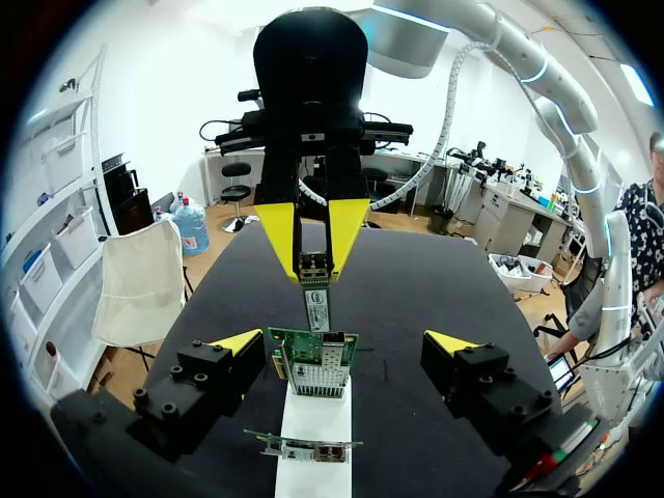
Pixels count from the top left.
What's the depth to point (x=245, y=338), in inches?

3.5 inches

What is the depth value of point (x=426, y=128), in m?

2.350 meters

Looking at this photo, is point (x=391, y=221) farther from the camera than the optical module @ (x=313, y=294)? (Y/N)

Y

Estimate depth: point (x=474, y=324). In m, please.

0.336 meters

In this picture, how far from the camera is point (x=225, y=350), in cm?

7.0 centimeters

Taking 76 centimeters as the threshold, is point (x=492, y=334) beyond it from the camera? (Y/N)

N

